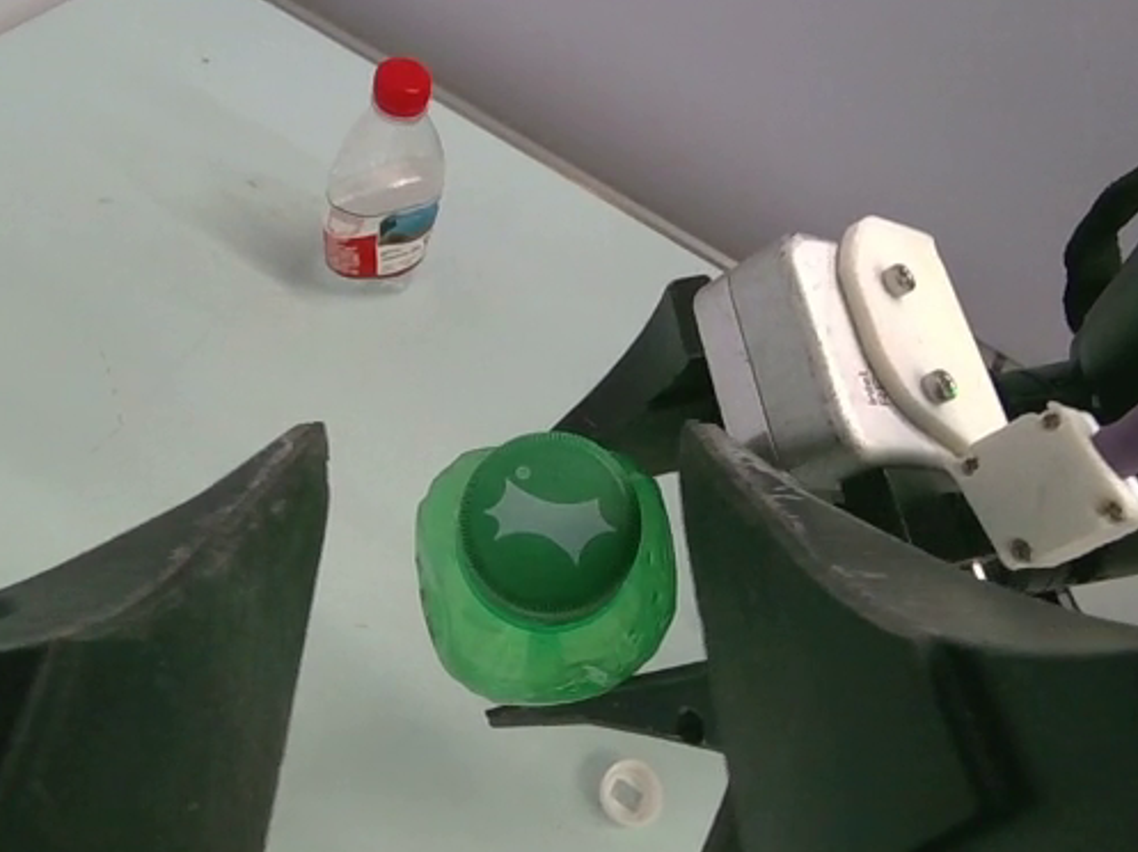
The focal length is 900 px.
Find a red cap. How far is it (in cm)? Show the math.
Location: (401, 81)
Opposite edges: (402, 58), (402, 117)
Span in the image = 117 - 58 = 59 px
Physical span ≈ 3.2 cm
Depth = focal length × physical span / span in the image = 900 × 3.2 / 59 = 48.8 cm
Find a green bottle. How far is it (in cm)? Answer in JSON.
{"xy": [543, 543], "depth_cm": 14.3}
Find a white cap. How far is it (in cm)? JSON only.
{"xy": [630, 791], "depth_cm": 46.1}
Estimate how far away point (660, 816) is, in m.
0.460
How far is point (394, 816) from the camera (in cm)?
43.2
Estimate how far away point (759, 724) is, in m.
0.102
